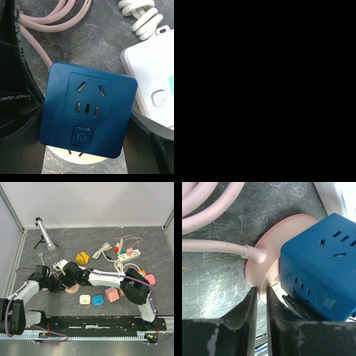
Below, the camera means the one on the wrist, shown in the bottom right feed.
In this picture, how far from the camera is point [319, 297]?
4.0 inches
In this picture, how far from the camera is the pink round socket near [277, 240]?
5.1 inches
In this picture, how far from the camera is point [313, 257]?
4.0 inches
